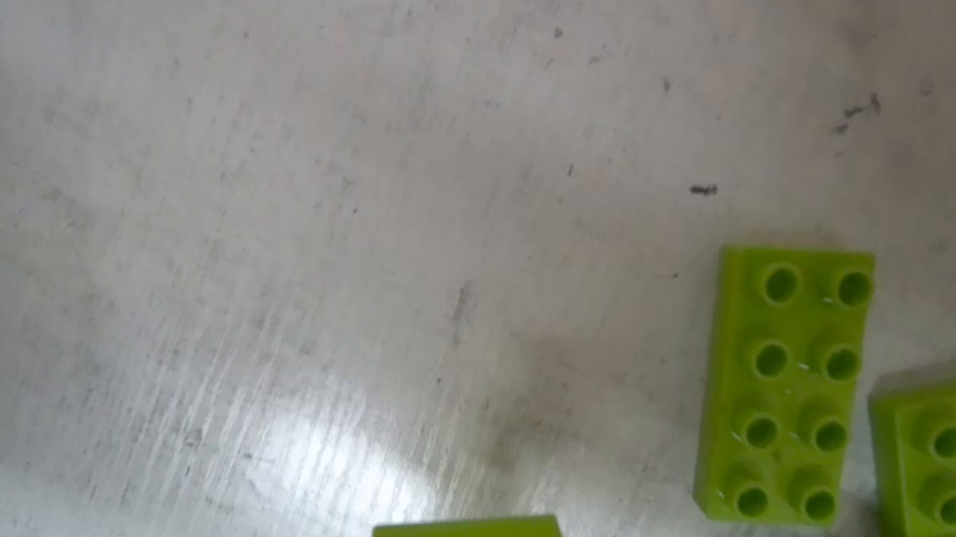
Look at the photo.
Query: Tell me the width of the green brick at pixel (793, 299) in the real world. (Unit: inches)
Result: About 1.4 in
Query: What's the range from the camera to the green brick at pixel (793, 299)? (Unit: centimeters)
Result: About 12.3 cm
